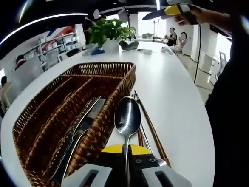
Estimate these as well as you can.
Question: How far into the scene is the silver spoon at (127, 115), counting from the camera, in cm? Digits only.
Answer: 12.9

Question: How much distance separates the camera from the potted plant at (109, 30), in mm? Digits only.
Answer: 526

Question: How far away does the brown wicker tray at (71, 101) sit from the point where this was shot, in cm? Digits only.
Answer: 15.1

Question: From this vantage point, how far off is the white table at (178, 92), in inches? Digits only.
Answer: 8.7

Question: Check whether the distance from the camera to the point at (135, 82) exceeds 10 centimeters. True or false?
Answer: true

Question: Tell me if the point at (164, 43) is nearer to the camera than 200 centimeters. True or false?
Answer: false

